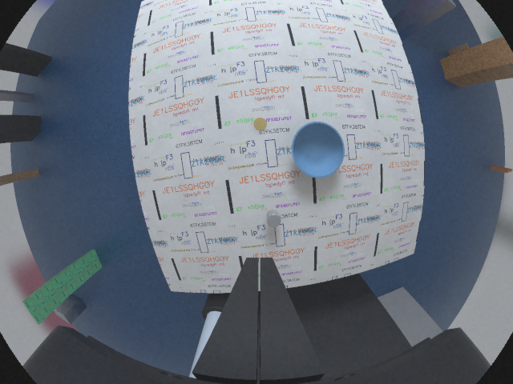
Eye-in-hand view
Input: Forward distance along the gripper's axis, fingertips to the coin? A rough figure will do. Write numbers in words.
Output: Two hundred fifty-four millimetres
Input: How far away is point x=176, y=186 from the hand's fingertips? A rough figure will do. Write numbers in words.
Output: Three hundred five millimetres
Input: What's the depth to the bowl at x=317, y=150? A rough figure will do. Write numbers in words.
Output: Three hundred twenty-eight millimetres
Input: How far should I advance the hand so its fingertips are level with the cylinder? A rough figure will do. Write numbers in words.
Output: Two hundred twenty-four millimetres
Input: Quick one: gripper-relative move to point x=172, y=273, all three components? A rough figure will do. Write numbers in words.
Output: Two hundred eighteen millimetres to the left / two hundred twenty-five millimetres down / two hundred forty-nine millimetres forward
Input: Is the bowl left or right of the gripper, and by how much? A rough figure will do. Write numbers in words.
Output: One hundred eleven millimetres to the right
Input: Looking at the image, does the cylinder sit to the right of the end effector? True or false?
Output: True
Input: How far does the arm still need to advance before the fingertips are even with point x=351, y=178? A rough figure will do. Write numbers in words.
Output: Two hundred fifty-six millimetres
